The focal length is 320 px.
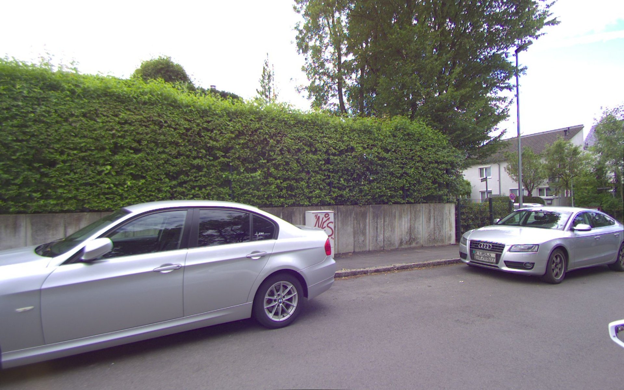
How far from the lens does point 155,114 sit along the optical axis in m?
6.26

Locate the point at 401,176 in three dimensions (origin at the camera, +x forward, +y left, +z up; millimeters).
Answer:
(9155, -2505, 565)

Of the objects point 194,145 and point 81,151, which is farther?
point 194,145

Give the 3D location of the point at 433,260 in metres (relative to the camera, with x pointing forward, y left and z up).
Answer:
(7.51, -2.80, -1.42)

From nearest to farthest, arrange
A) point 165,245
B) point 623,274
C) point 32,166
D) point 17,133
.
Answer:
point 165,245 → point 17,133 → point 32,166 → point 623,274

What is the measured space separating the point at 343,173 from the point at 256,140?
244 cm

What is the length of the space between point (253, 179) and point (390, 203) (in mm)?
3939

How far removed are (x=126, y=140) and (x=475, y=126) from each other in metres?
11.1

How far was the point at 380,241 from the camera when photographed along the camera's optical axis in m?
8.80

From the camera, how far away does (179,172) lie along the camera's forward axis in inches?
256

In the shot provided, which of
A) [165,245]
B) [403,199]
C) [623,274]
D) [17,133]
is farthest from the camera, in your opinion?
[403,199]

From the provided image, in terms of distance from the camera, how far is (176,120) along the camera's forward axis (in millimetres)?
6346

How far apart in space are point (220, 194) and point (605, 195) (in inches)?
1289

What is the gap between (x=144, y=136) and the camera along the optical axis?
6.04 m

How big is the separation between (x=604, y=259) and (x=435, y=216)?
3955 mm

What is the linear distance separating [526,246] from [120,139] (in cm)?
773

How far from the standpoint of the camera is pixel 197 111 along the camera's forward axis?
6.71 m

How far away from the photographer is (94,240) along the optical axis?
8.76 feet

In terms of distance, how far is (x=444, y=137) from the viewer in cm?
1090

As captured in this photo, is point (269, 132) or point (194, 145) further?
point (269, 132)

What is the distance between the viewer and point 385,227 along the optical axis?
8.91m

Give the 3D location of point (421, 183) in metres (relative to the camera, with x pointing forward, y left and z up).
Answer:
(9.51, -3.18, 0.41)

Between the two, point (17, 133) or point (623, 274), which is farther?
point (623, 274)
